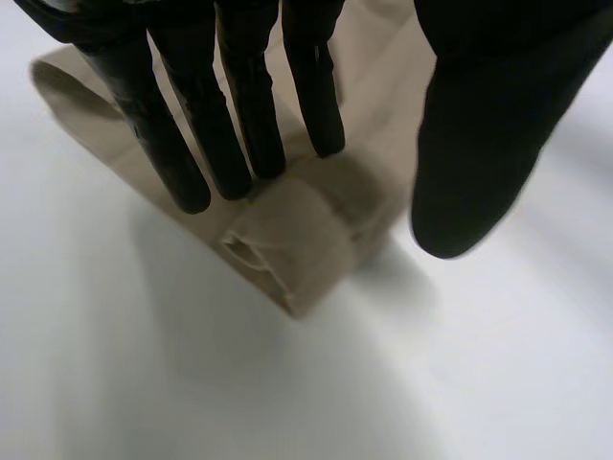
What's the camera's distance to the surface at (411, 380)? Answer in cm.

26.3 centimeters.

I'd like the distance from the camera to the surface at (478, 403). Answer in cm.

26.0 centimeters.

From the camera, how far is the surface at (489, 278)? Answer in cm.

30.1 centimeters.

